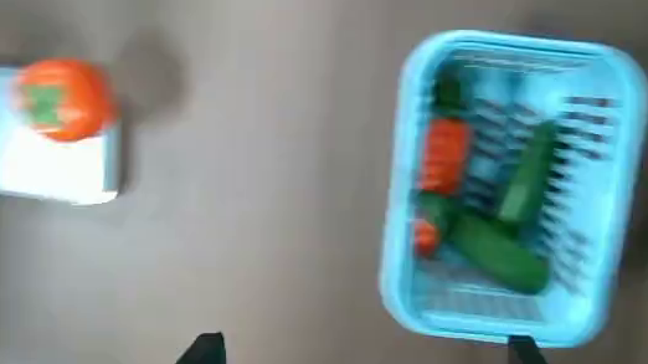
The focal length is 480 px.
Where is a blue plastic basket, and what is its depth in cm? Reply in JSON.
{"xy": [582, 293], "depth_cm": 44.8}
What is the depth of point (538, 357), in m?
0.123
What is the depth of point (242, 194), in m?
0.584
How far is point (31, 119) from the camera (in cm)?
47.2
